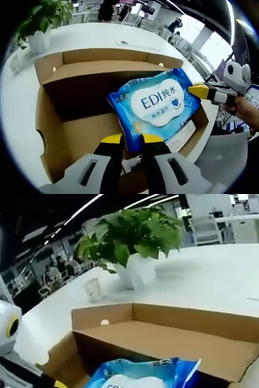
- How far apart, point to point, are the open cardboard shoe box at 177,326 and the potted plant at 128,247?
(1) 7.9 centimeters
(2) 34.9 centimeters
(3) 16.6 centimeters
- (2)
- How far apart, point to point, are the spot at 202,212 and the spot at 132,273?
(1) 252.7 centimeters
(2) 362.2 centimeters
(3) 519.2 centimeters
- (3)
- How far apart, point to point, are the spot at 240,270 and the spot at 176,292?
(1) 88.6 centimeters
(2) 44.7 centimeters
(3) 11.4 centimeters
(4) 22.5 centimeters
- (4)
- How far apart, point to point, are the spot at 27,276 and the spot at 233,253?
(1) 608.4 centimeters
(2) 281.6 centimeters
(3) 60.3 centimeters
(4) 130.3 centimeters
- (1)
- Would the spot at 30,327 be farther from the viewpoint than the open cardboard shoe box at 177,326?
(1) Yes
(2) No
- (1)
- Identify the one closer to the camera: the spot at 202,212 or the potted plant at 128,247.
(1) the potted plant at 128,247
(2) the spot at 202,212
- (1)
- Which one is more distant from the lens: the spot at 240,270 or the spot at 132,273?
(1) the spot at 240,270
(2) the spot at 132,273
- (2)
